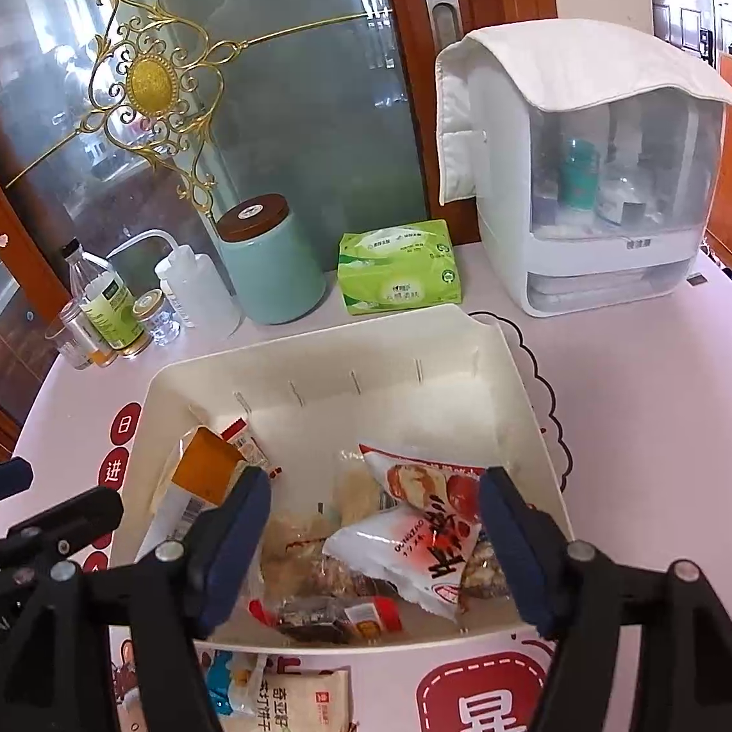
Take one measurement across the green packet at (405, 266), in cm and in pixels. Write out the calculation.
Real span ≈ 12.4 cm
Edges: (338, 276), (454, 260)
Span in the image = sqrt((454 - 338)^2 + (276 - 260)^2) = 117 px
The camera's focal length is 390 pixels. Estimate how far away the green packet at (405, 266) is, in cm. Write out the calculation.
Depth = focal length * real span / span in the image = 390 * 12.4 / 117 = 41.3 cm
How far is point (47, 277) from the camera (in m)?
0.46
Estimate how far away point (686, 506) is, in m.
0.23
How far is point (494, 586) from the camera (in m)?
0.20
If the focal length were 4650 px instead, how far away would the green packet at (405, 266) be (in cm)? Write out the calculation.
Depth = focal length * real span / span in the image = 4650 * 12.4 / 117 = 492.8 cm
